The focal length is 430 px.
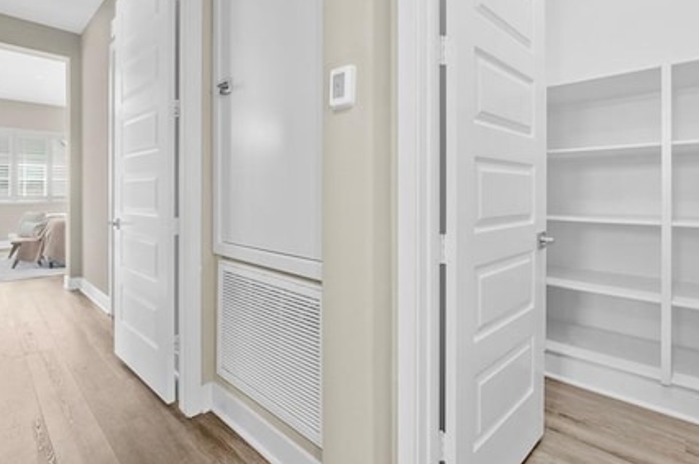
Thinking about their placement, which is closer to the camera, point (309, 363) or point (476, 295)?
point (476, 295)

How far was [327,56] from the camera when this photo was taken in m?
1.25

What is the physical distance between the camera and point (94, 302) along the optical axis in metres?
4.15

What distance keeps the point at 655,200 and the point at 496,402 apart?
65.2 inches

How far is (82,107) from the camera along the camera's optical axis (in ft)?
14.7

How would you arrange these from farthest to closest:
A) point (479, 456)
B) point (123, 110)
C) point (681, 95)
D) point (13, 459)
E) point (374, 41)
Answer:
point (123, 110) → point (681, 95) → point (13, 459) → point (479, 456) → point (374, 41)

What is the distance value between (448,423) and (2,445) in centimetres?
188

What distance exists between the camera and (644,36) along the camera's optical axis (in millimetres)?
2255

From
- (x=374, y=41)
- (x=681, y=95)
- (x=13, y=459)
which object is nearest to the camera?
(x=374, y=41)

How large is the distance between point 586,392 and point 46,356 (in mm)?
3217

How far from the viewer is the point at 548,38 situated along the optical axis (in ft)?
8.60

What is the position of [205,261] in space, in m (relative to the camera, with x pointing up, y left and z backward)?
(-0.13, 0.69, -2.11)

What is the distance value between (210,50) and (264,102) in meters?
0.58

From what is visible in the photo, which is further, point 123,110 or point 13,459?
point 123,110

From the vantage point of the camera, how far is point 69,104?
4.46 m

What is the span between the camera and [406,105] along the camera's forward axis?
1.15 metres

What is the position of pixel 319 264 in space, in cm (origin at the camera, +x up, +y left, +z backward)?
(-11, 10, -152)

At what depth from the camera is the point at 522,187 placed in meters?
1.54

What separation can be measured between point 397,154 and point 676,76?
183cm

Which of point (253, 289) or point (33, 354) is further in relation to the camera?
point (33, 354)

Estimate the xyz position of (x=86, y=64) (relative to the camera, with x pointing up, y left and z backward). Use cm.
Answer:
(174, 270, -434)

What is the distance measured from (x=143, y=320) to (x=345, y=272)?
1.63 metres

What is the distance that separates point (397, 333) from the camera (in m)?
1.24
